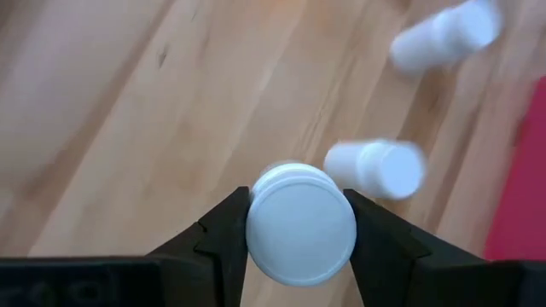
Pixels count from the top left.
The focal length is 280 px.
the white pill bottle at <300, 223> to the cap at <255, 255> straight line = 1.7 centimetres
3D dist the spot at <513, 165> to the spot at <432, 55> = 18.3 centimetres
the spot at <37, 65> depth value = 17.3 centimetres
camera range to the spot at <513, 165> = 30.3 centimetres
the spot at <54, 69> distance from the spot at <395, 246> = 21.8 centimetres
additional distance the spot at <262, 66> beyond the cap at <255, 255> = 13.4 centimetres
the white pill bottle at <300, 223> depth value = 8.6 centimetres
